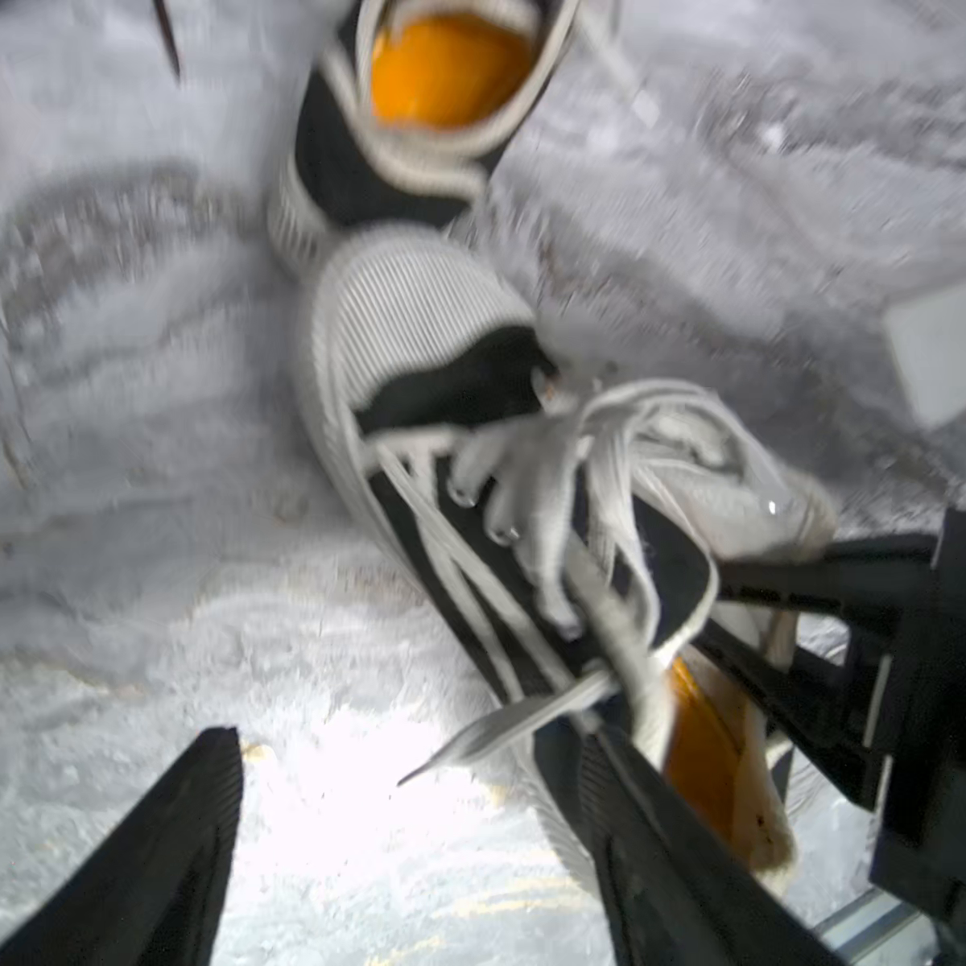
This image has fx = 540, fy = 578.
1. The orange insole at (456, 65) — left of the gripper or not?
Nope.
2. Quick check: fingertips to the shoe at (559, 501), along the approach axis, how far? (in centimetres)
Approximately 6.2 cm.
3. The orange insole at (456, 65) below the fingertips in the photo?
Nope.
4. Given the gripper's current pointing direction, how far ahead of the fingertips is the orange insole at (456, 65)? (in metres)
Approximately 0.202 m.
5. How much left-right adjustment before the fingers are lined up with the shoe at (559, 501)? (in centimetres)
Right by 3.9 cm.
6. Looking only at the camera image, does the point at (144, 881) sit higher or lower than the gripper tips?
Lower.
